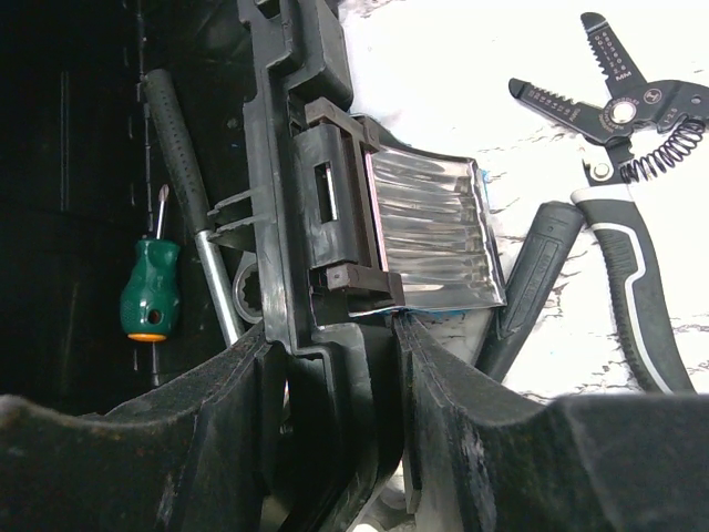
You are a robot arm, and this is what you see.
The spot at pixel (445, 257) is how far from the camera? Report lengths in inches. 6.5 in
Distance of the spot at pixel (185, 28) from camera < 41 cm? yes
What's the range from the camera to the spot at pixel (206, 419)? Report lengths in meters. 0.074 m
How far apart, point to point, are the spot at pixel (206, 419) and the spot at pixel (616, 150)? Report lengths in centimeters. 17.9 cm
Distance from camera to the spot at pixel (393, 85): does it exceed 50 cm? no
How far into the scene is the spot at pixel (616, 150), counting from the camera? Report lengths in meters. 0.173 m
